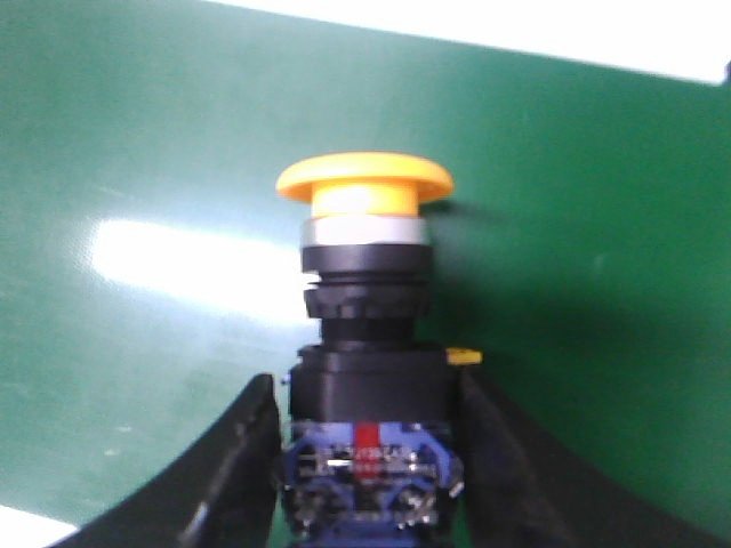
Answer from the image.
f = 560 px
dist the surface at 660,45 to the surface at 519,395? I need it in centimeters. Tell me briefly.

Estimated: 14 centimeters.

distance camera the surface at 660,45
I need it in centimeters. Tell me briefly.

About 20 centimeters from the camera.

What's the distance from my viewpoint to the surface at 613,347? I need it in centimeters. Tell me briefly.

About 15 centimeters.

